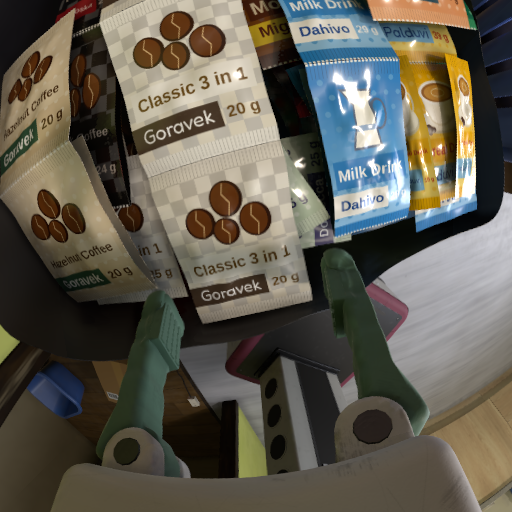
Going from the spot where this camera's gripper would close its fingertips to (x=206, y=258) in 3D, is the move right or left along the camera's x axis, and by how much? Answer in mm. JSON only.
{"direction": "left", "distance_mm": 24}

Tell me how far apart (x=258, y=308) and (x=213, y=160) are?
0.311 ft

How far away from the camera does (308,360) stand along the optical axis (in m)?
0.623

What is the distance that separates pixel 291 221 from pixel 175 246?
68 mm

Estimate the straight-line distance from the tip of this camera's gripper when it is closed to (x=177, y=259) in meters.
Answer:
0.056

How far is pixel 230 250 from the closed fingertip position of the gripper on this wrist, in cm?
2.7

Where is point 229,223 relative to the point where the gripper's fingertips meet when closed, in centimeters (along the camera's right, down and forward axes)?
(-1.0, -3.8, 0.1)

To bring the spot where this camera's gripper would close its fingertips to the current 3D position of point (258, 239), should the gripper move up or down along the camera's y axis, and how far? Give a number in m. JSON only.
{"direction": "up", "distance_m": 0.030}

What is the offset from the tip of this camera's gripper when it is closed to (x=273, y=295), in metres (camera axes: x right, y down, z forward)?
(0.016, 0.004, 0.023)

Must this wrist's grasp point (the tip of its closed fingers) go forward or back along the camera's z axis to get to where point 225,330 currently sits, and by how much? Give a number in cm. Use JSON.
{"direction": "forward", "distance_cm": 2.6}

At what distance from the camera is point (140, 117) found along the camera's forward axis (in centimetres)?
10.8

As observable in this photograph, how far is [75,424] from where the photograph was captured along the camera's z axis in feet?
3.896

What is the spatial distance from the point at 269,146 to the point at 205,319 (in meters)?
0.115

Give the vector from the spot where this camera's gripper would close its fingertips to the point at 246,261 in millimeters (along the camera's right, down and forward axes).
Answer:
(-1, -18, 12)

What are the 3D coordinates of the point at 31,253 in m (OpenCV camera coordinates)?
(-0.158, -0.002, 0.127)

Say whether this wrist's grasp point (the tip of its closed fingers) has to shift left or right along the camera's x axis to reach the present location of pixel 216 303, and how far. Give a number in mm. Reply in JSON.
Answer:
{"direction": "left", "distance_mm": 21}

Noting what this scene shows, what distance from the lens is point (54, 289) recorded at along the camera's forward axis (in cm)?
14.3

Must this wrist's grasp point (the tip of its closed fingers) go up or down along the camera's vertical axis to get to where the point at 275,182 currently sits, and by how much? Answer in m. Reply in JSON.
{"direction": "up", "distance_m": 0.059}

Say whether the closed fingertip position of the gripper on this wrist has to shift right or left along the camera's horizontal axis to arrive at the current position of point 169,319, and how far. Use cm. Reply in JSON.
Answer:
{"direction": "left", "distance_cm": 4.0}

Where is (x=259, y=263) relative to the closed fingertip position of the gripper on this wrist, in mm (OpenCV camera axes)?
(7, -16, 12)
